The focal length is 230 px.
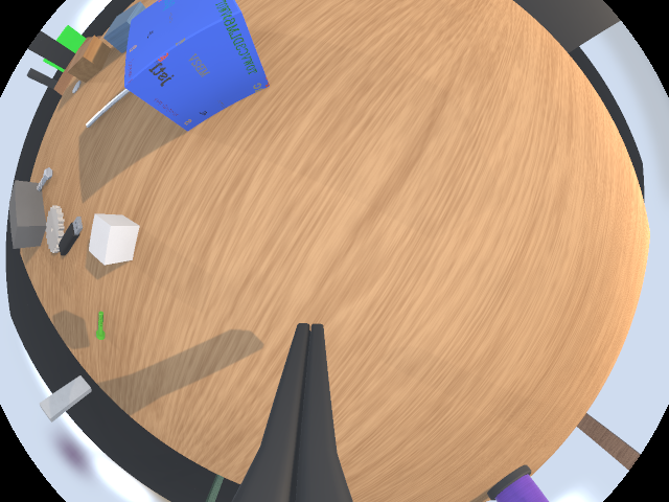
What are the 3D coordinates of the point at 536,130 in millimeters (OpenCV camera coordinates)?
(173, -103, 121)

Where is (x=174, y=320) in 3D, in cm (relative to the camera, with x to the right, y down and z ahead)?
(-10.8, 4.7, 12.3)

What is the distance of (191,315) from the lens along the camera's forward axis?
4.85 inches

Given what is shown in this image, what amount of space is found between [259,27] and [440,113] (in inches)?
5.84

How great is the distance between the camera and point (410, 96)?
0.117m

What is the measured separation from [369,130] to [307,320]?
0.115 m

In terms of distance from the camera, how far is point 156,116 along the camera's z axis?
4.33 inches

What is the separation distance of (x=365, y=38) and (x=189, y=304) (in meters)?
0.217

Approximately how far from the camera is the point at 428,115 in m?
0.118

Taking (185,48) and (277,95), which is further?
(277,95)

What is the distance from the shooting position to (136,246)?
11.8cm

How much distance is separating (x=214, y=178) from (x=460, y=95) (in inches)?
6.76

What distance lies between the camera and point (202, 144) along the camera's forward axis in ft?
0.376

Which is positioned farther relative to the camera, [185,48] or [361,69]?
[361,69]

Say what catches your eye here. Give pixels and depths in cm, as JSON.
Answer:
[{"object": "bolt", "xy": [100, 332], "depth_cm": 11.5}, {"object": "USB stick", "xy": [77, 231], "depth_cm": 10.7}, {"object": "box", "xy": [194, 62], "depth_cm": 6.5}, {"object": "block", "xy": [113, 238], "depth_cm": 9.4}]

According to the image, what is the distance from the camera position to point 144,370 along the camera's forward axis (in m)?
0.126

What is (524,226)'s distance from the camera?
12.7 cm

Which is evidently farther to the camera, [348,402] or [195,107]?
[348,402]
